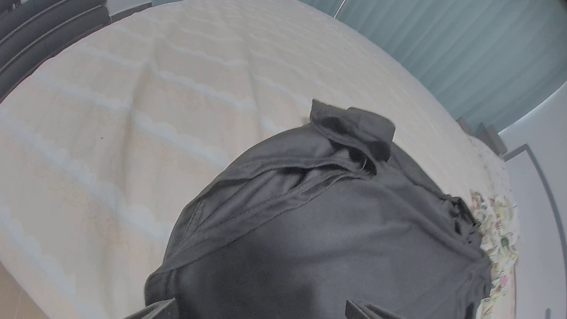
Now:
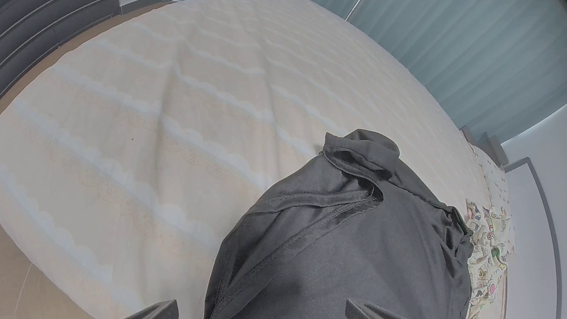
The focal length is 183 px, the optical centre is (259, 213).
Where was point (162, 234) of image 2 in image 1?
[127, 239]
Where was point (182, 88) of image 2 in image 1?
[157, 83]
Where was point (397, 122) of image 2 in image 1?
[393, 111]
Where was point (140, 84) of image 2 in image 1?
[115, 83]
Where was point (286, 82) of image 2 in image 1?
[271, 73]
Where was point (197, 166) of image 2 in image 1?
[169, 161]
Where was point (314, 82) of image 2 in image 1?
[301, 72]
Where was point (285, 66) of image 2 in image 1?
[270, 58]
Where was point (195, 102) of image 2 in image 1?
[171, 96]
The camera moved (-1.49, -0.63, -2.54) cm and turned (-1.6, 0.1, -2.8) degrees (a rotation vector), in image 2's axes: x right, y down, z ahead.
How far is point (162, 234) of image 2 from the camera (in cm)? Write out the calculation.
Same point in image 1: (127, 239)
Lens distortion: too large to triangulate
Depth ≈ 13.6 cm
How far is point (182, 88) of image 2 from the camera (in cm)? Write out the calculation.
Same point in image 1: (157, 83)
Lens distortion: too large to triangulate
Depth ≈ 18.4 cm
